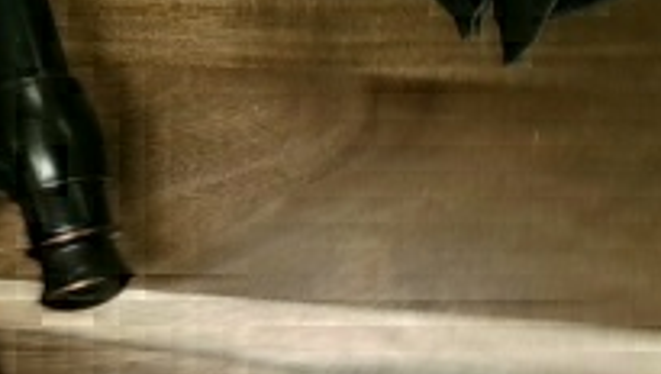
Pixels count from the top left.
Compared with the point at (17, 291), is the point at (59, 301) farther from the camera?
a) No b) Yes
a)
